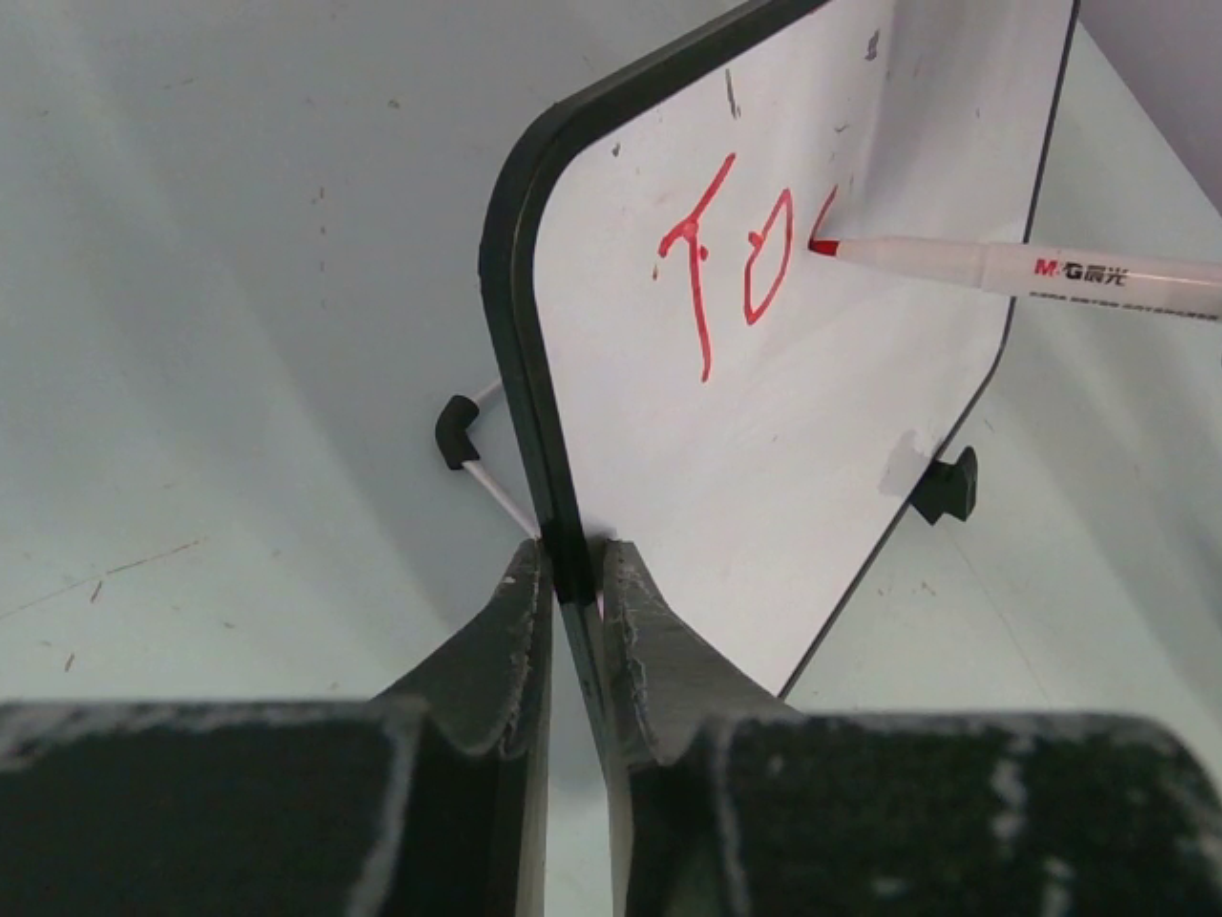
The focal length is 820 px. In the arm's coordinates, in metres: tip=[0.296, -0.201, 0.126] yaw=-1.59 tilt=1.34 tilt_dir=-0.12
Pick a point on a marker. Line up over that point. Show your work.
Marker: pixel (1146, 285)
Spot straight below the gripper: (436, 684)
Gap right in the image: about 0.086 m
Gap up in the image: about 0.046 m
Image right, in the arm's axes = (cos(yaw), sin(yaw)) = (cos(-1.59), sin(-1.59)) = (-0.019, -1.000)
Image up, in the arm's axes = (-sin(yaw), cos(yaw)) = (1.000, -0.019)
Move = gap right * image right + gap up * image up = 0.086 * (-0.019, -1.000) + 0.046 * (1.000, -0.019) = (0.044, -0.087) m
Target = tip + move = (0.296, -0.201) + (0.044, -0.087) = (0.340, -0.288) m
Length of the move = sqrt(0.044^2 + (-0.087)^2) = 0.097 m
Already lined up (within 0.02 m)? 0.097 >= 0.02, so no
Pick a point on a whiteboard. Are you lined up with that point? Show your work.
Whiteboard: pixel (741, 381)
Spot straight below the gripper: (436, 684)
Gap right in the image: about 0.033 m
Gap up in the image: about 0.043 m
Image right, in the arm's axes = (cos(yaw), sin(yaw)) = (cos(-1.59), sin(-1.59)) = (-0.019, -1.000)
Image up, in the arm's axes = (-sin(yaw), cos(yaw)) = (1.000, -0.019)
Move = gap right * image right + gap up * image up = 0.033 * (-0.019, -1.000) + 0.043 * (1.000, -0.019) = (0.042, -0.034) m
Target = tip + move = (0.296, -0.201) + (0.042, -0.034) = (0.338, -0.235) m
Length of the move = sqrt(0.042^2 + (-0.034)^2) = 0.054 m
Lined up (within 0.02 m)? 0.054 >= 0.02, so no
